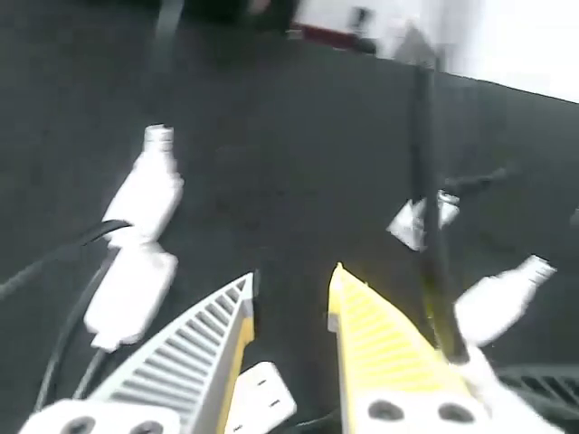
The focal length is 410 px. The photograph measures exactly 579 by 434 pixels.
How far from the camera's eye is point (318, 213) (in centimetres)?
32.0

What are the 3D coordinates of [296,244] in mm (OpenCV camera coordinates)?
(5, 19, 298)

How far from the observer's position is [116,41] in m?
0.38

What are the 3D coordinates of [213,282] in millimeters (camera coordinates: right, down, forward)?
(-49, 41, 262)

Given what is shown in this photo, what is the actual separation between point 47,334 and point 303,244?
167 millimetres

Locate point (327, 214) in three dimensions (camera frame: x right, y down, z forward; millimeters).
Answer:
(30, -3, 322)

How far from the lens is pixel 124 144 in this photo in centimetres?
31.3

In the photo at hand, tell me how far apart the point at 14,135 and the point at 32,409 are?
7.47 inches

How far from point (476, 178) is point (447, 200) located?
2.04 inches

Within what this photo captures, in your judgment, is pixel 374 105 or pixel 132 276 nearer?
pixel 132 276

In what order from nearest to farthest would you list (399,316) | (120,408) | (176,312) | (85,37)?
1. (120,408)
2. (399,316)
3. (176,312)
4. (85,37)

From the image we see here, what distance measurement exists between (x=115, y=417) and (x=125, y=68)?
355 mm

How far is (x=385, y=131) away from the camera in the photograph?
40.4cm

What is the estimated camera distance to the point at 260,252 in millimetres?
285

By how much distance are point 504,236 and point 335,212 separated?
0.510 feet

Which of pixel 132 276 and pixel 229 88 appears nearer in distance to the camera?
pixel 132 276

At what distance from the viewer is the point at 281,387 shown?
0.769 ft

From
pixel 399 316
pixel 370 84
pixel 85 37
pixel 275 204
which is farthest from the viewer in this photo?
pixel 370 84

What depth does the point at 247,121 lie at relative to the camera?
1.185 ft

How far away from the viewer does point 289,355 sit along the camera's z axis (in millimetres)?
249

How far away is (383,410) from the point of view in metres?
0.07

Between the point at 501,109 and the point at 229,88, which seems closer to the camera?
the point at 229,88

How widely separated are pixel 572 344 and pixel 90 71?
1.451ft
